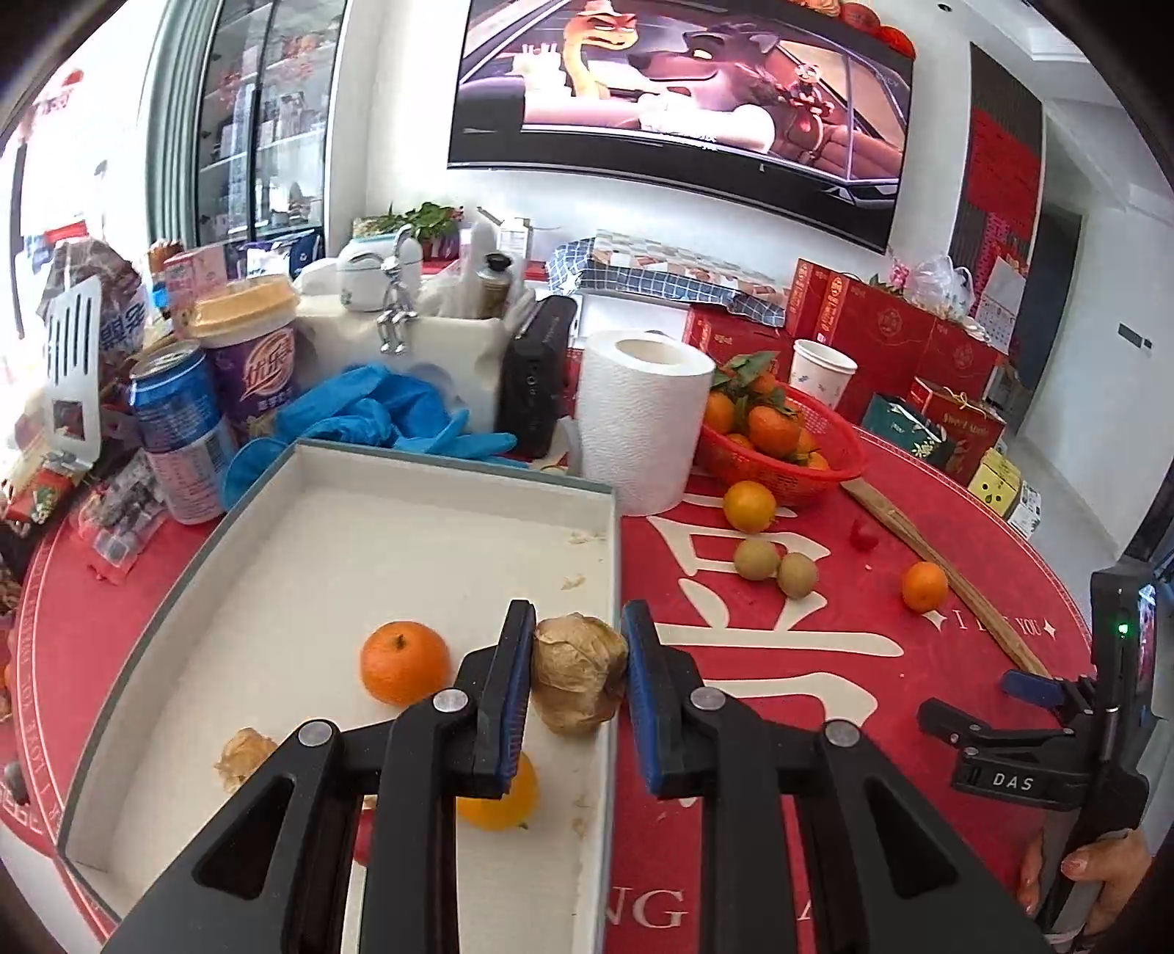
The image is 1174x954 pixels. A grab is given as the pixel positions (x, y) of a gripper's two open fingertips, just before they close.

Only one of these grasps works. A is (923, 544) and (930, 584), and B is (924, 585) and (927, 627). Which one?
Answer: B

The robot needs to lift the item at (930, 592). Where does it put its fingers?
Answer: [[875, 592], [952, 611]]

